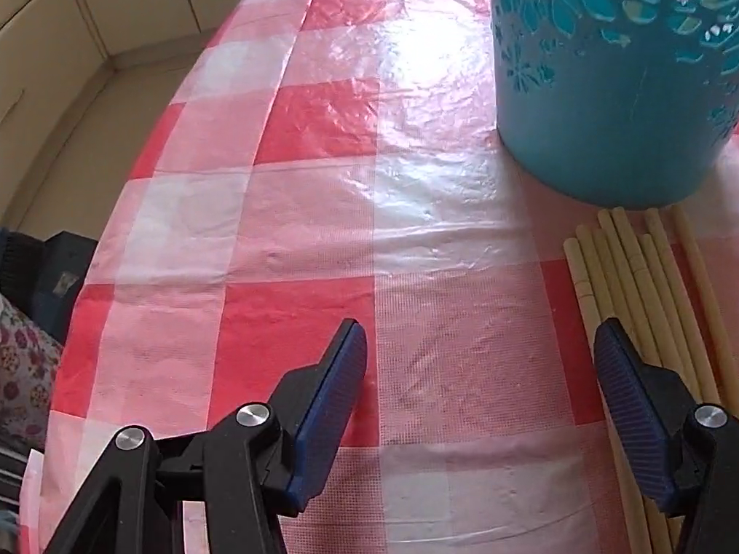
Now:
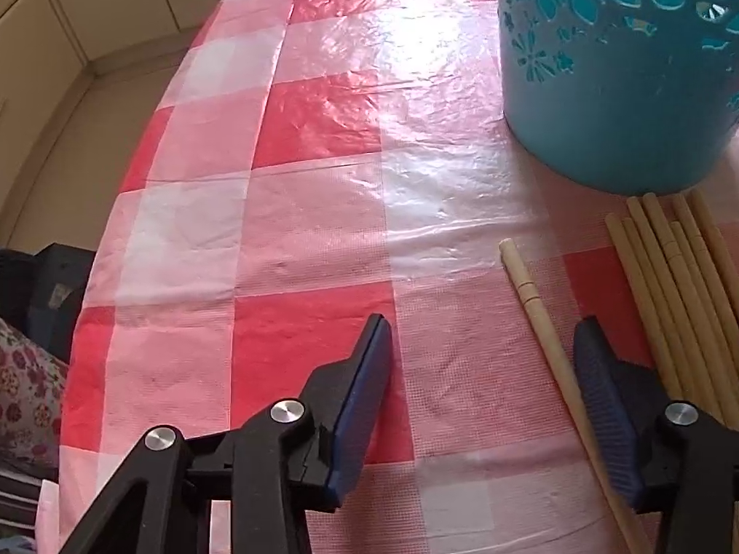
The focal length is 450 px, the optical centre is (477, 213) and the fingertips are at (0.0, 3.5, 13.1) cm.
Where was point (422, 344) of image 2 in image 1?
[397, 338]
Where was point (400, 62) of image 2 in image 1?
[402, 71]
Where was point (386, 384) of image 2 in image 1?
[359, 377]
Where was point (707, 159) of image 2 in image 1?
[692, 175]
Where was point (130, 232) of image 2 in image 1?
[135, 217]
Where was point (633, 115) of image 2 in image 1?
[612, 126]
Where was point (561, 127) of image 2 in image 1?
[545, 137]
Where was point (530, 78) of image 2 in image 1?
[517, 89]
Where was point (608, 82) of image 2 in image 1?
[587, 93]
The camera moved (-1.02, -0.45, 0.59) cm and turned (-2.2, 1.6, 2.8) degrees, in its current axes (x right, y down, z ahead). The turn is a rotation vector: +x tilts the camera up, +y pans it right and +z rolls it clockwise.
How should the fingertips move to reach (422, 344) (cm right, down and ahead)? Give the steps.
Match in image 1: (397, 338)
Lens distortion: small
With the camera's turn undone = (397, 338) rotated by (2.2, -1.6, -2.8) degrees = (391, 324)
Disparity in x = 391 − 422 = -31 px
Pixels from centre = 391 − 477 = -86 px
Depth = (focal length × move right − pixels from centre × move ahead) ÷ disparity = (450 × (-1.02) − (-86) × 0.59) ÷ (-31) = (-459 − (-50.74)) ÷ (-31) = -408.26 ÷ (-31) = 13.2 cm
Right of the camera ≈ -1.7 cm
Down from the camera ≈ 4.0 cm
Offset = (right, down, depth) − fingertips = (-1.7, 4.0, 13.2) − (0.0, 3.5, 13.1) = (-1.7, 0.5, 0.1) cm
Between the fingers? yes
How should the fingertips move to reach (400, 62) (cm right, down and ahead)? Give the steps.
Match in image 1: (402, 71)
Lens distortion: small
With the camera's turn undone = (402, 71) rotated by (2.2, -1.6, -2.8) degrees = (381, 55)
Disparity in x = 381 − 400 = -19 px
Pixels from centre = 381 − 477 = -96 px
Depth = (focal length × move right − pixels from centre × move ahead) ÷ disparity = (450 × (-1.02) − (-96) × 0.59) ÷ (-19) = (-459 − (-56.64)) ÷ (-19) = -402.36 ÷ (-19) = 21.2 cm
Right of the camera ≈ -3.8 cm
Down from the camera ≈ -7.5 cm
Offset = (right, down, depth) − fingertips = (-3.8, -7.5, 21.2) − (0.0, 3.5, 13.1) = (-3.8, -11.0, 8.1) cm
Between the fingers? no
